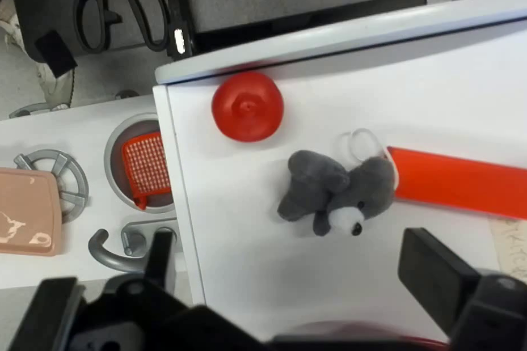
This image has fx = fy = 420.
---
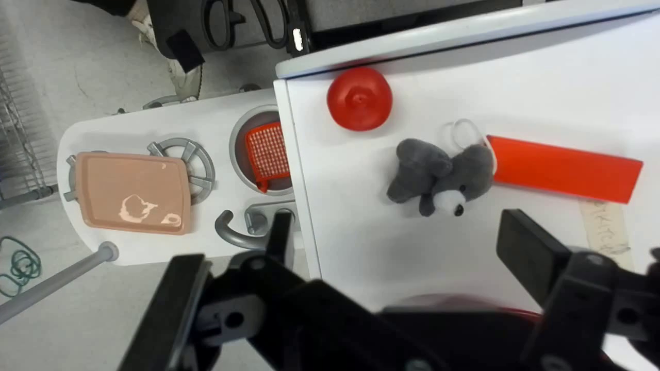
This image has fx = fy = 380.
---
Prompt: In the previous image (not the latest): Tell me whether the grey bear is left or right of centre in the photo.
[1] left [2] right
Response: 2

